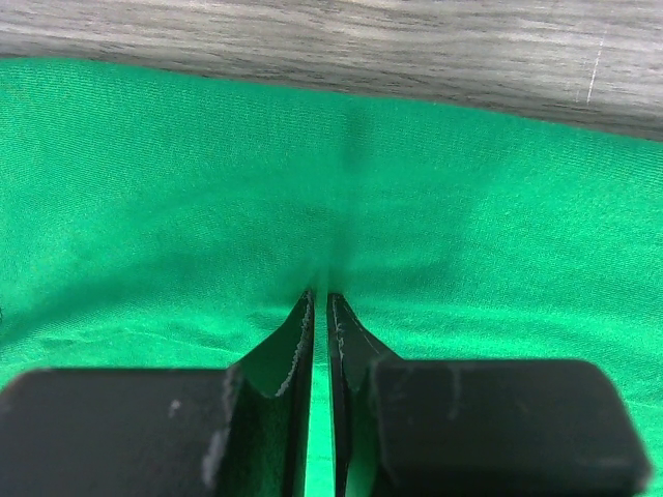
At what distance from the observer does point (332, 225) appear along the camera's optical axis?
132 mm

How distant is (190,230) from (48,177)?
0.159 feet

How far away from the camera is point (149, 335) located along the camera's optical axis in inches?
6.62

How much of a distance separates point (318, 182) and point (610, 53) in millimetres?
81

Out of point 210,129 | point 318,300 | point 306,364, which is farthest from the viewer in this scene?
point 318,300

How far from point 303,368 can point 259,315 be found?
2.85 inches

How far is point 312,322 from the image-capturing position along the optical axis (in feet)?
0.429

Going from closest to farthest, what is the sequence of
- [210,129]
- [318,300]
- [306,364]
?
[306,364] → [210,129] → [318,300]

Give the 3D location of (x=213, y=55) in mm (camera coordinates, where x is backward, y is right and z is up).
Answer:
(-108, -32, 52)

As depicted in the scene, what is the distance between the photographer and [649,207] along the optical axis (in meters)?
0.116

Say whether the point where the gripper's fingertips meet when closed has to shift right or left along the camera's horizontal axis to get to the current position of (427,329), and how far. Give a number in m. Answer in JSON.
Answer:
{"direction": "right", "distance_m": 0.039}

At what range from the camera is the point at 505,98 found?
106mm

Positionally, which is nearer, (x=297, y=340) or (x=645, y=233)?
(x=297, y=340)

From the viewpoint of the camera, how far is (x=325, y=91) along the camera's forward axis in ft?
0.360

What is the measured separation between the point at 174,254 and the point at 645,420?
0.202 meters

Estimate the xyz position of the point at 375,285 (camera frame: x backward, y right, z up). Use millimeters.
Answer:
(-144, 15, -12)

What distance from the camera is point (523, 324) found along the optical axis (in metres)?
0.145

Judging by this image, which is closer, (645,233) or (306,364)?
(306,364)

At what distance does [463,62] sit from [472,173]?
3.0cm

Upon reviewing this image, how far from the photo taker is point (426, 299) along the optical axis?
0.474 feet

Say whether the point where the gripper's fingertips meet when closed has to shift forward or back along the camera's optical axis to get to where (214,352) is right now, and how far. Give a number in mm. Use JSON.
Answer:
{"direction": "forward", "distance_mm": 21}

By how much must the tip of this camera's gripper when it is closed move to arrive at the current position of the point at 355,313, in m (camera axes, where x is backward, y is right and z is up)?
(-0.002, 0.012, -0.005)

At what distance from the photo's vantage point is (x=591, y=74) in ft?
0.327

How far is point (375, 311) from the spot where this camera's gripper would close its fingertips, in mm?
20

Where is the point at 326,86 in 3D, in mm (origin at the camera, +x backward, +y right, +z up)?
(-109, -2, 44)

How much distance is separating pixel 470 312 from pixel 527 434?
0.119 m
